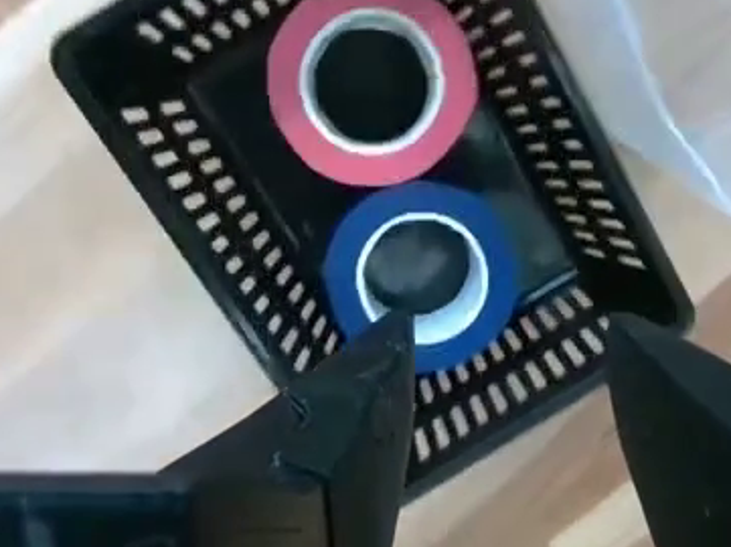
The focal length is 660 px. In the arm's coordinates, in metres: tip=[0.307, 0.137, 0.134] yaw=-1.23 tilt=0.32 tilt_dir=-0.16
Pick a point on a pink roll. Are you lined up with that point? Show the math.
Pink roll: pixel (369, 1)
Going straight down, the gripper lands at: (428, 272)
Gap right in the picture ≈ -0.021 m
Gap up in the picture ≈ 0.083 m
Picture right, in the arm's axes = (cos(yaw), sin(yaw)) = (cos(-1.23), sin(-1.23)) = (0.334, -0.942)
Picture up, in the arm's axes = (-sin(yaw), cos(yaw)) = (0.942, 0.334)
Move = gap right × picture right + gap up × picture up = -0.021 × (0.334, -0.942) + 0.083 × (0.942, 0.334) = (0.071, 0.048) m
Goal = tip + move = (0.307, 0.137) + (0.071, 0.048) = (0.378, 0.185) m
Distance to move = √(0.071² + 0.048²) = 0.086 m
Lined up (within 0.02 m)? 0.086 ≥ 0.02, so no
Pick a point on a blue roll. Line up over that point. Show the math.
Blue roll: pixel (458, 327)
Going straight down, the gripper lands at: (428, 272)
Gap right in the picture ≈ 0.009 m
Gap up in the picture ≈ -0.017 m
Picture right, in the arm's axes = (cos(yaw), sin(yaw)) = (cos(-1.23), sin(-1.23)) = (0.334, -0.942)
Picture up, in the arm's axes = (-sin(yaw), cos(yaw)) = (0.942, 0.334)
Move = gap right × picture right + gap up × picture up = 0.009 × (0.334, -0.942) + (-0.017) × (0.942, 0.334) = (-0.013, -0.014) m
Goal = tip + move = (0.307, 0.137) + (-0.013, -0.014) = (0.294, 0.123) m
Distance to move = √((-0.013)² + (-0.014)²) = 0.019 m
Lined up already (within 0.02 m)? 0.019 < 0.02, so yes
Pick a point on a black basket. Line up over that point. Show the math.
Black basket: pixel (156, 61)
Going straight down, the gripper lands at: (428, 272)
Gap right in the picture ≈ -0.081 m
Gap up in the picture ≈ 0.065 m
Picture right, in the arm's axes = (cos(yaw), sin(yaw)) = (cos(-1.23), sin(-1.23)) = (0.334, -0.942)
Picture up, in the arm's axes = (-sin(yaw), cos(yaw)) = (0.942, 0.334)
Move = gap right × picture right + gap up × picture up = -0.081 × (0.334, -0.942) + 0.065 × (0.942, 0.334) = (0.034, 0.098) m
Goal = tip + move = (0.307, 0.137) + (0.034, 0.098) = (0.341, 0.235) m
Distance to move = √(0.034² + 0.098²) = 0.104 m
Lined up already (within 0.02 m)? 0.104 ≥ 0.02, so no
